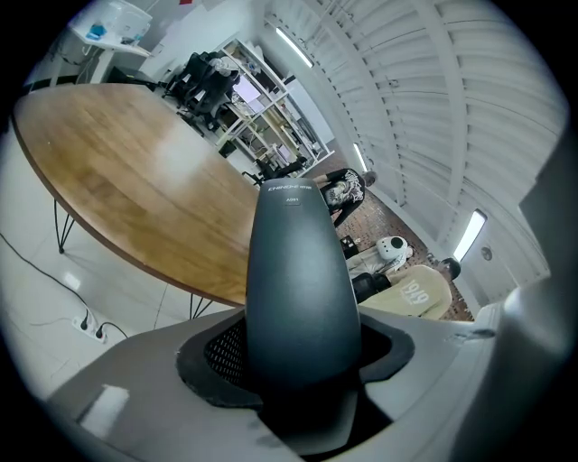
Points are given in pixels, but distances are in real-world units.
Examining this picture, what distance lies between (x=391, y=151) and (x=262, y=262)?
3071mm

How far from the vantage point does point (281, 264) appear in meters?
0.083

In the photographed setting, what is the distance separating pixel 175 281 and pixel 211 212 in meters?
0.192

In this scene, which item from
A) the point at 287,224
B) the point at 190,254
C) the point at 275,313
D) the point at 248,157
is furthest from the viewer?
the point at 248,157

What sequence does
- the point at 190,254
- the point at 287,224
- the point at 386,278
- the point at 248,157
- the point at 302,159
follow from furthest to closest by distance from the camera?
the point at 248,157 > the point at 302,159 > the point at 386,278 > the point at 190,254 > the point at 287,224

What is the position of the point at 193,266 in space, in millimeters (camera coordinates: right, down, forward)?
(-169, 60, 199)

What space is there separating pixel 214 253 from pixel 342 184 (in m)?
1.282

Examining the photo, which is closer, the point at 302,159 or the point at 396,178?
the point at 302,159

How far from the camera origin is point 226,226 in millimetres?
328

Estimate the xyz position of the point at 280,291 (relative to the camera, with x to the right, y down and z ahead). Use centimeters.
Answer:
(-0.7, 3.4, 7.4)

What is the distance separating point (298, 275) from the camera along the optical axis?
7.9 centimetres

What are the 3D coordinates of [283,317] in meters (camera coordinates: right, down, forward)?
(-0.005, 0.047, 0.067)

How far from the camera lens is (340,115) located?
2610 millimetres

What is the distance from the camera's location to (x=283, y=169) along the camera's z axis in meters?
1.986

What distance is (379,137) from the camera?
2134 mm

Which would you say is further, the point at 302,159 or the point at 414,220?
the point at 414,220

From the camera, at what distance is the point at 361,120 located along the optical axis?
2243 mm

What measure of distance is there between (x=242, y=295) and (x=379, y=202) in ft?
12.906

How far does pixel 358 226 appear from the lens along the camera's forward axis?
328.5cm

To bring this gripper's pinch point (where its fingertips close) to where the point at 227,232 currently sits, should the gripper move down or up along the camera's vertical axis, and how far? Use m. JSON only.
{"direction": "up", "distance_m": 0.052}

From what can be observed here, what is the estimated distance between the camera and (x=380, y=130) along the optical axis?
6.391 feet

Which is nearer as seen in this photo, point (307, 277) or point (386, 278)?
point (307, 277)

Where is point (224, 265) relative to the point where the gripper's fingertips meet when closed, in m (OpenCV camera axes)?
(-0.148, 0.016, 0.149)

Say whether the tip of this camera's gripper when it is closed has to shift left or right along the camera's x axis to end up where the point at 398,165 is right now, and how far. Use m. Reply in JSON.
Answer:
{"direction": "right", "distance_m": 2.099}

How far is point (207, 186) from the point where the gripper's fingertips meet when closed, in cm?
38.6

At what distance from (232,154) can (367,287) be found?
287.5 cm

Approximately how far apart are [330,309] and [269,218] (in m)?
0.073
